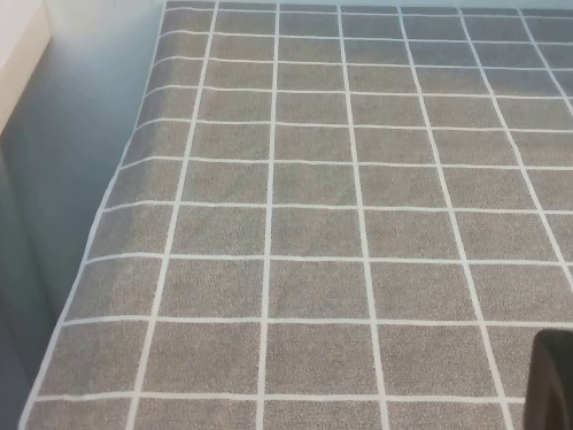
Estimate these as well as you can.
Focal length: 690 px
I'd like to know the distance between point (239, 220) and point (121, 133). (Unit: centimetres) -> roughly 32.6 centimetres
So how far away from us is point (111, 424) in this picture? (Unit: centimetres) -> 27.2 centimetres from the camera.
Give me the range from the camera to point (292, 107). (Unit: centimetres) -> Close to 44.9 centimetres.
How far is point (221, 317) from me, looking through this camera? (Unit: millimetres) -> 313 millimetres, roughly.
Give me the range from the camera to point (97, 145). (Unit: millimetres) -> Approximately 661 millimetres.
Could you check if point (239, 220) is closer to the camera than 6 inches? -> no
